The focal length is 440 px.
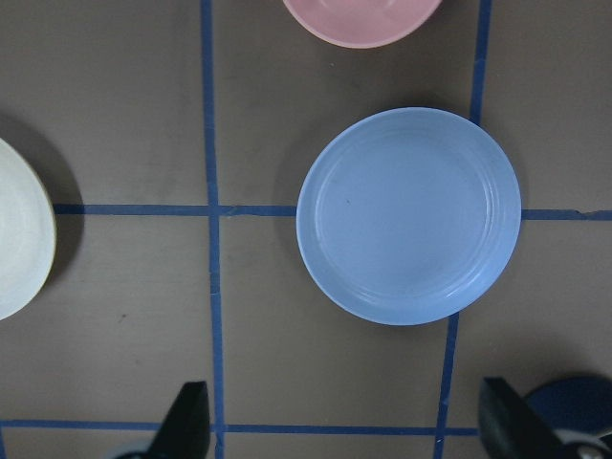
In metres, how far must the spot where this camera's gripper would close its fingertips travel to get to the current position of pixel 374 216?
0.273

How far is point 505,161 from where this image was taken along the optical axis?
387 mm

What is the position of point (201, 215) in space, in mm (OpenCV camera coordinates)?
(-101, -15, 425)

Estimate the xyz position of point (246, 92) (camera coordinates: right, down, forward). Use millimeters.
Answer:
(-55, -125, 398)

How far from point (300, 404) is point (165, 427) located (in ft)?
1.249

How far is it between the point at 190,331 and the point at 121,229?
0.122 metres

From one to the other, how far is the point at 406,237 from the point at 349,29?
19.2 cm

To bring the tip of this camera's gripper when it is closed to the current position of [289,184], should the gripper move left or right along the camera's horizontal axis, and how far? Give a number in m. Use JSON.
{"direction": "left", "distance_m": 0.029}

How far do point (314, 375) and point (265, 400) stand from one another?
60mm

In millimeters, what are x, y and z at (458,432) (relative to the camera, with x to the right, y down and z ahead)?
(163, 218, 479)

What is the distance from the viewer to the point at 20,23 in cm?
38.5

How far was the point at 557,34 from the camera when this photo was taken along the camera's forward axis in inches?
15.10

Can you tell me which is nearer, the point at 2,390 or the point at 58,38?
the point at 58,38

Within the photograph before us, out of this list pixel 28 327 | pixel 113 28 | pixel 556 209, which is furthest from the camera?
pixel 28 327

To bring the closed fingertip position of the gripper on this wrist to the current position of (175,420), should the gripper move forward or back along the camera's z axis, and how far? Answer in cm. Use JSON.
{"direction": "back", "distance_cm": 4.0}

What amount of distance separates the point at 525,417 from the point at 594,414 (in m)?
0.375

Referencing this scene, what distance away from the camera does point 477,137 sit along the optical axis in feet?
1.262

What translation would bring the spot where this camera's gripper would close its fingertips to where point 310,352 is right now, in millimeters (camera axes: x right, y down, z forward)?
(-9, 68, 298)

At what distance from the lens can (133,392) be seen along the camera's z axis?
0.471 metres

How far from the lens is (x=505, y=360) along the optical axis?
45.7 cm

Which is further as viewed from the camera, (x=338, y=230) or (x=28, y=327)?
(x=28, y=327)

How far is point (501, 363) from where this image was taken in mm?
458

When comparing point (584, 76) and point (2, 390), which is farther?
point (2, 390)

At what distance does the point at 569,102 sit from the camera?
0.397 meters

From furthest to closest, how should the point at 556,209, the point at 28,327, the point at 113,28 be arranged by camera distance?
the point at 28,327 > the point at 556,209 > the point at 113,28

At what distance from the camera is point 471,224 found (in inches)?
16.52

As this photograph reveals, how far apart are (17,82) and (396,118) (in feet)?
1.114
